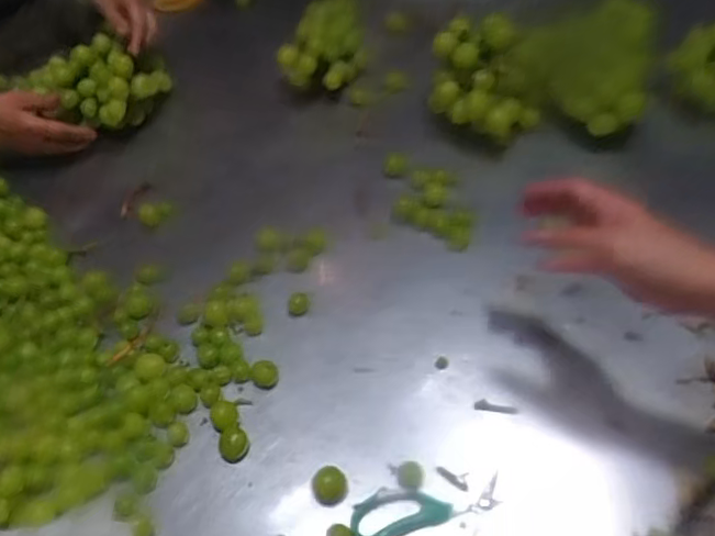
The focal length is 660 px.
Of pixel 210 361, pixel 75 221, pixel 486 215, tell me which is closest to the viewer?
pixel 210 361

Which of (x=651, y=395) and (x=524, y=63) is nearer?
(x=651, y=395)

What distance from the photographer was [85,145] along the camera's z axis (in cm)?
82.8

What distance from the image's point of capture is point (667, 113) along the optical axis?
743mm

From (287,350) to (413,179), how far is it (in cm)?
24.2

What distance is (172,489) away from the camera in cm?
59.5

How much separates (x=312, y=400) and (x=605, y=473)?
252mm

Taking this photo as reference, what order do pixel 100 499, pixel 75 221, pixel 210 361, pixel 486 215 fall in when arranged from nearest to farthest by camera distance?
pixel 100 499 → pixel 210 361 → pixel 486 215 → pixel 75 221

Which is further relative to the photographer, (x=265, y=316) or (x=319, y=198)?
(x=319, y=198)

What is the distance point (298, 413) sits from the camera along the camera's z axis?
0.62 meters

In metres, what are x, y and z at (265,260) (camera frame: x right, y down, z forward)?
(-0.103, -0.008, 0.724)

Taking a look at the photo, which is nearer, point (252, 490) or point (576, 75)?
point (252, 490)

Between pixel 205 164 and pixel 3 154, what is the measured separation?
0.28m

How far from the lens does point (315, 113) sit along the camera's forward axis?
2.707 feet

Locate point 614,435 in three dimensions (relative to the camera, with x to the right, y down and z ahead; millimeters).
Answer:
(211, 140, 587)

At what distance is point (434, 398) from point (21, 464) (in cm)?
39.6

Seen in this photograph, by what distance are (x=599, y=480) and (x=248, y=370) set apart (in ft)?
1.03

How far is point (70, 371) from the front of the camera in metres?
0.64

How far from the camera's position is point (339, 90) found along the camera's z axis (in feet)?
2.77

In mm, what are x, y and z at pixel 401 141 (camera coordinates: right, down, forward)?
(49, -149, 785)

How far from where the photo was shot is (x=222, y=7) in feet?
3.44

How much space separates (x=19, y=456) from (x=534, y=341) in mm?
502

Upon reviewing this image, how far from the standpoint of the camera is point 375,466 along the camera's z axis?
593mm
